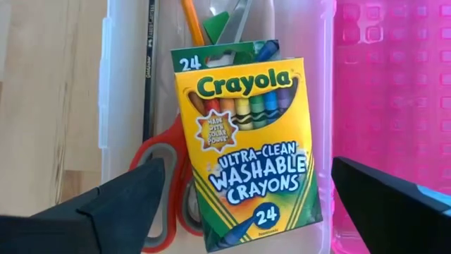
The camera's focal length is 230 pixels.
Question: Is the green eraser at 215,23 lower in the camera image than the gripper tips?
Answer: No.

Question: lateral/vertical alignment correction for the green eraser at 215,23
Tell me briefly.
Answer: Adjust 2.0 cm to the left and 6.8 cm up.

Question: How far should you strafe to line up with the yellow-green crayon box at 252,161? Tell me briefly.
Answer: Should be 0.2 cm to the right.

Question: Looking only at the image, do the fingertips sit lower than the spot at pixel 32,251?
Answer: No.

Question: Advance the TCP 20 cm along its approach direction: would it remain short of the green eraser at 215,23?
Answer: No

